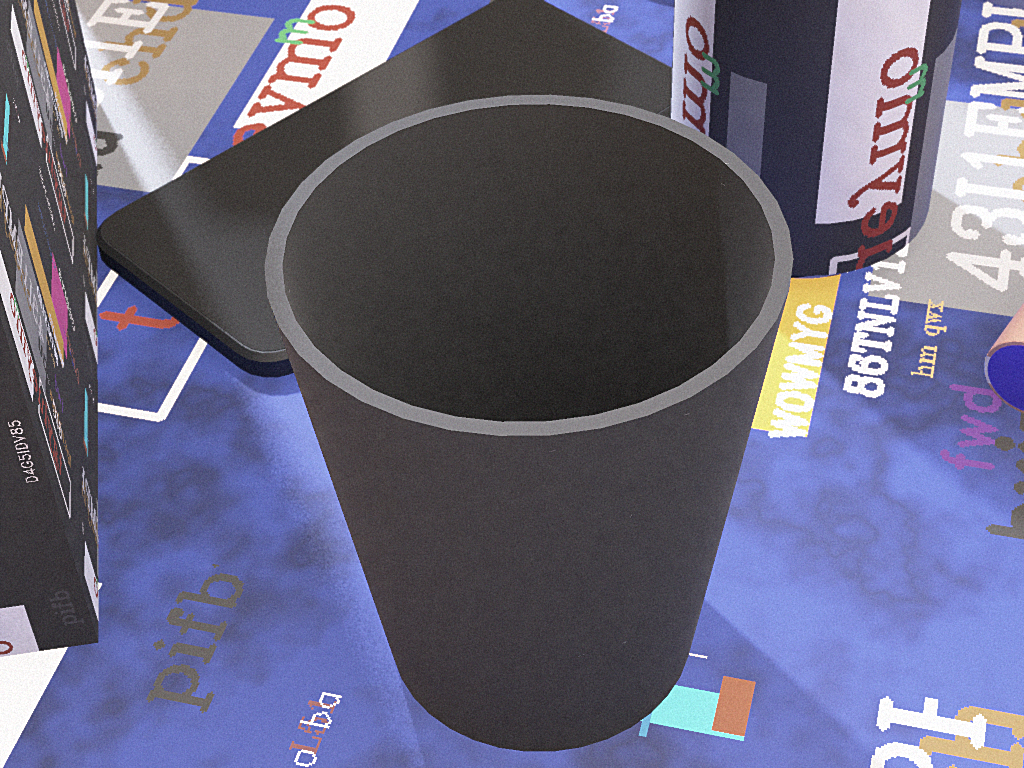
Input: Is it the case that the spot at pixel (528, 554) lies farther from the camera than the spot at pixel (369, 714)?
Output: No.
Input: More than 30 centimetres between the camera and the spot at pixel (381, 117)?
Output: Yes.
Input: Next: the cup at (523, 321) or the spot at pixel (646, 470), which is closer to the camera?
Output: The spot at pixel (646, 470).
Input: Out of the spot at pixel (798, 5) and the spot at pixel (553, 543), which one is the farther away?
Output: The spot at pixel (798, 5).
